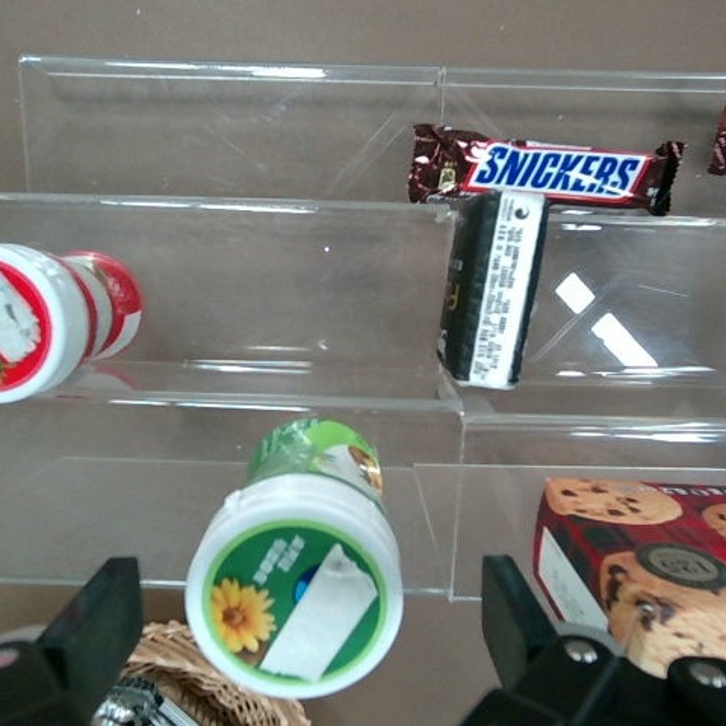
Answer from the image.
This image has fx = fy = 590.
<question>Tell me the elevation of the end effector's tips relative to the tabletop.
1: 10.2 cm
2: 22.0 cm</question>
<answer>2</answer>
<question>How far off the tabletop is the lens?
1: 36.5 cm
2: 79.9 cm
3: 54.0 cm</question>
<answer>1</answer>
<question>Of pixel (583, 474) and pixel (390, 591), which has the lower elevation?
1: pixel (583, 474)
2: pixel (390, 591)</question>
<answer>1</answer>
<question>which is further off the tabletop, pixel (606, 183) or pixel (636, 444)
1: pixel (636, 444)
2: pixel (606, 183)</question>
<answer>1</answer>
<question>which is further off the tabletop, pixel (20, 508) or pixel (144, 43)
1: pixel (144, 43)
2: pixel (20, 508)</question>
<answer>2</answer>
